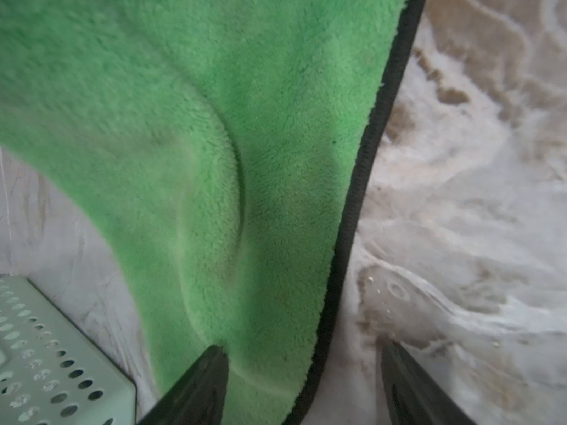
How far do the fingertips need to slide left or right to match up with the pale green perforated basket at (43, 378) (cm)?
Left: 19.9 cm
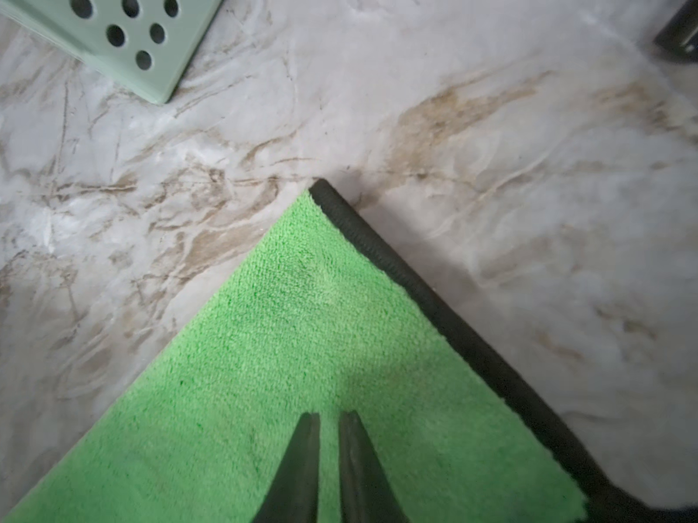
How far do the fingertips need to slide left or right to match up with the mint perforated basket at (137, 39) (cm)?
Left: 9.7 cm
